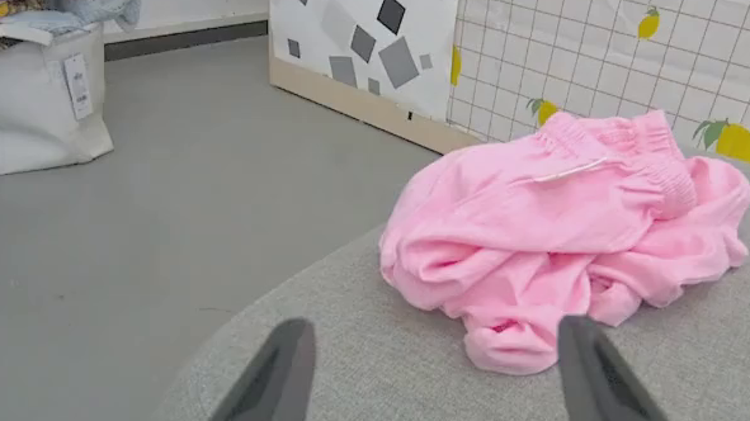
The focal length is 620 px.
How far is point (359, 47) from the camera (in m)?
1.359
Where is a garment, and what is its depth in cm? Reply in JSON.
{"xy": [551, 225], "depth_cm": 29.7}
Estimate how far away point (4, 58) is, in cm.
102.4
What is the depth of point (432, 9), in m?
1.203
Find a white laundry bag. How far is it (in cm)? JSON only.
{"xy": [4, 108], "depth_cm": 106.6}
